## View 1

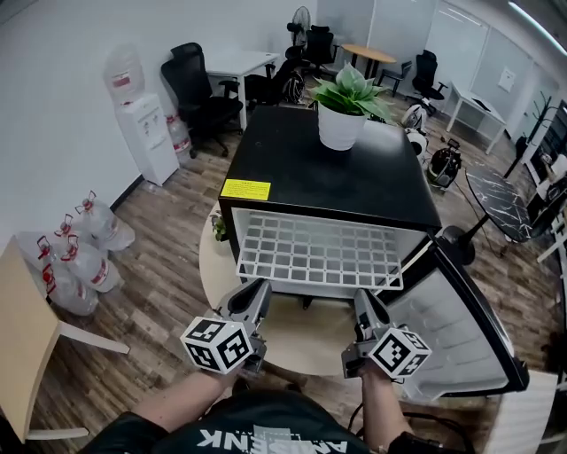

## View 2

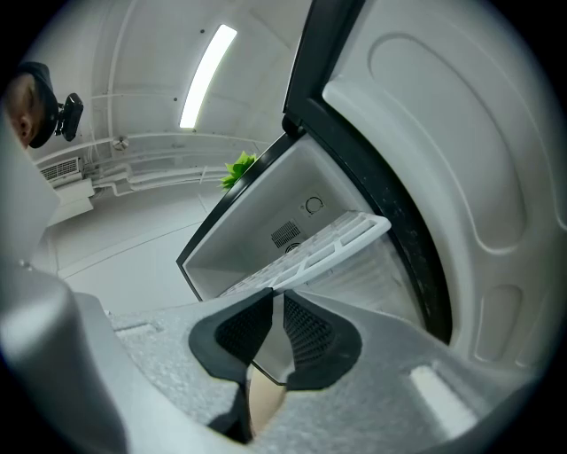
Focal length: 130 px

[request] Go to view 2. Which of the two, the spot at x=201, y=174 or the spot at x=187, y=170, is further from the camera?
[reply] the spot at x=201, y=174
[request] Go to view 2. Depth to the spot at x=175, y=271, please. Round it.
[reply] about 5 ft
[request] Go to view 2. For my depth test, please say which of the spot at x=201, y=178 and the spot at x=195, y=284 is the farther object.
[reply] the spot at x=201, y=178
